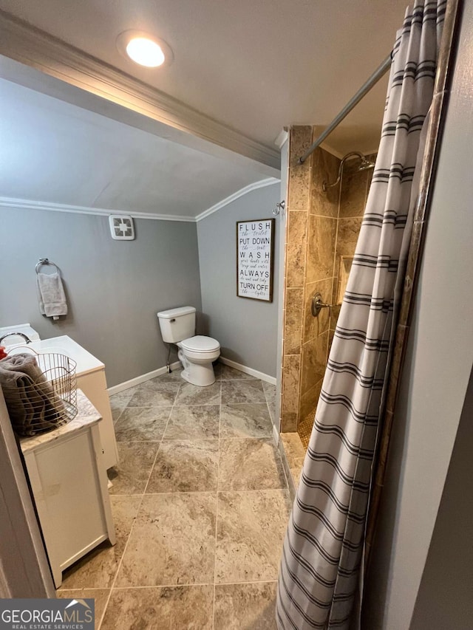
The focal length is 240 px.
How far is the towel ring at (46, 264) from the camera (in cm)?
188.9
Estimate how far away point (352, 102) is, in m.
0.746
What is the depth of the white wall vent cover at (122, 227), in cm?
224.2
